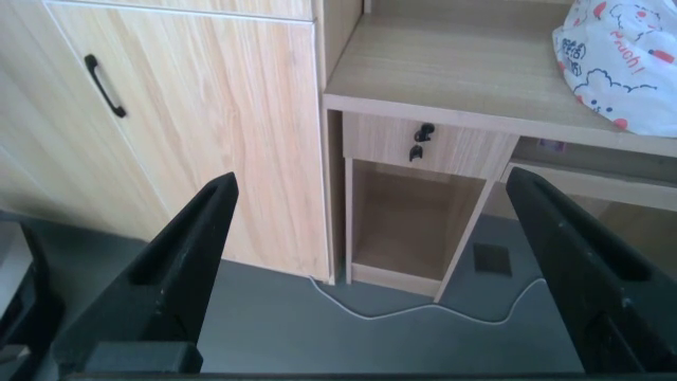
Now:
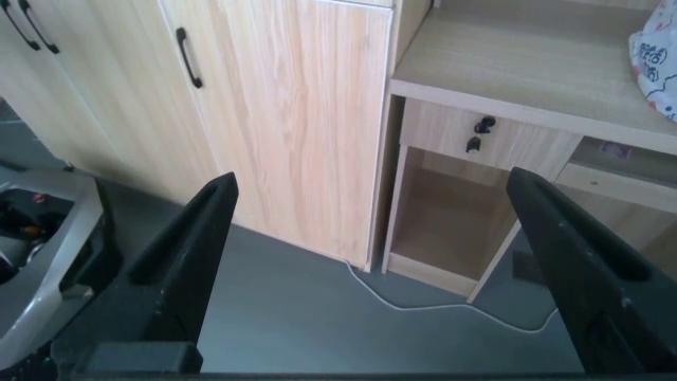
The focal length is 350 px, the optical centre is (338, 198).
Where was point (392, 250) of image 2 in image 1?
[354, 260]
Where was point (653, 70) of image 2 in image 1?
[576, 65]
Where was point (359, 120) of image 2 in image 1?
[297, 137]
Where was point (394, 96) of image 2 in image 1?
[329, 111]
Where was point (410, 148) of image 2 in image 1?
[355, 161]
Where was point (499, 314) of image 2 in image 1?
[466, 310]
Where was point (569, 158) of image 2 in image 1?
[510, 157]
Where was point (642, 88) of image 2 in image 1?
[569, 83]
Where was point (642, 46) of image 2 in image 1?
[564, 41]
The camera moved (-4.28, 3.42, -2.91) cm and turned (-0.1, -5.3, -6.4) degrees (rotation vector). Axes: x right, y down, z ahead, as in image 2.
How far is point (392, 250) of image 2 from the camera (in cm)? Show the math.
Match in image 1: (354, 260)
Lens distortion: small
With the camera's turn undone = (354, 260) rotated by (0.1, 5.3, 6.4) degrees = (380, 263)
Disparity in y = 263 - 250 = 13 px
Pixels from centre = 263 - 198 = 65 px
Depth = (focal length × move down - pixels from centre × move ahead) / disparity = (350 × 3.42 - 65 × (-2.91)) / 13 = (1197 - (-189.15)) / 13 = 1386.15 / 13 = 106.6 cm
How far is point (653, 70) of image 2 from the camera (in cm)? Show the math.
Match in image 1: (576, 65)
Lens distortion: small
With the camera's turn undone = (576, 65) rotated by (0.1, 5.3, 6.4) degrees = (642, 86)
Disparity in y = 86 - 70 = 16 px
Pixels from centre = 86 - 198 = -112 px
Depth = (focal length × move down - pixels from centre × move ahead) / disparity = (350 × 3.42 - (-112) × (-2.91)) / 16 = (1197 - 325.92) / 16 = 871.08 / 16 = 54.4 cm
